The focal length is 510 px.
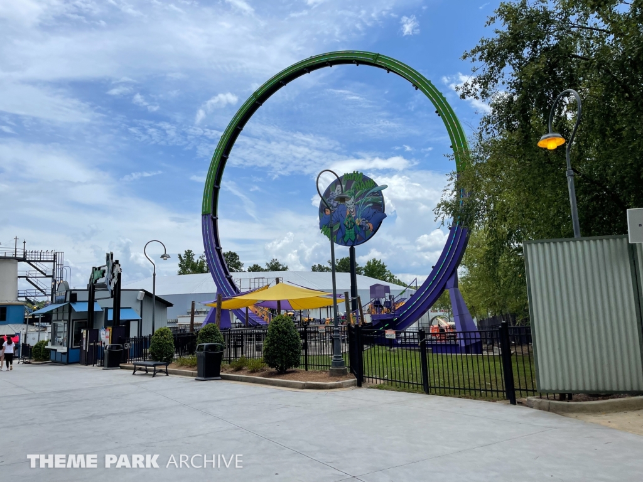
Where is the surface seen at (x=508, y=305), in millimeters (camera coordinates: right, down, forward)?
(11958, 4120, 32375)

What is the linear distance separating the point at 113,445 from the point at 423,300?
22348mm

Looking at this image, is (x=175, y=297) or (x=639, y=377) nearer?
(x=639, y=377)

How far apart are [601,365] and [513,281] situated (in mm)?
11868

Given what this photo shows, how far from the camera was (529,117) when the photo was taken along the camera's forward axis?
43.1 ft

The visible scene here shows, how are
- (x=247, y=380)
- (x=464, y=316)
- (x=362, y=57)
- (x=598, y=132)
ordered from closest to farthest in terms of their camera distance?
1. (x=598, y=132)
2. (x=247, y=380)
3. (x=464, y=316)
4. (x=362, y=57)

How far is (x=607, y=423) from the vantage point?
7590mm

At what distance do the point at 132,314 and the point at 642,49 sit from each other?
3050 cm

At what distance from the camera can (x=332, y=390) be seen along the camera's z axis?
12461mm

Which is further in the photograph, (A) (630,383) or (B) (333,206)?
(B) (333,206)

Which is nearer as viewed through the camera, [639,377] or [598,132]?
[639,377]

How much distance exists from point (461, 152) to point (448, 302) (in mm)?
50628

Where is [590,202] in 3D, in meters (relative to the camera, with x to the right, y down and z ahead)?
(6.68, -0.96, 12.55)

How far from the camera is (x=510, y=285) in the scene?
69.8ft

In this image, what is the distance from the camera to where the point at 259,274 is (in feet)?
244

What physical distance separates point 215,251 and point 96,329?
41.2 ft

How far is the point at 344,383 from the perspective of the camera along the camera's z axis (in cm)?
1288

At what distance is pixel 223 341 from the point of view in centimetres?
1800

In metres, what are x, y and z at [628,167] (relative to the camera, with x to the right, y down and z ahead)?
(6.63, -1.58, 10.91)

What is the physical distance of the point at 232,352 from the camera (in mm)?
23703

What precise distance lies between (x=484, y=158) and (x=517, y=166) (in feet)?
12.0

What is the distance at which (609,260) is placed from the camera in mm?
8906

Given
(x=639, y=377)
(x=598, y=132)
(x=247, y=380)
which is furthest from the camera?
(x=247, y=380)
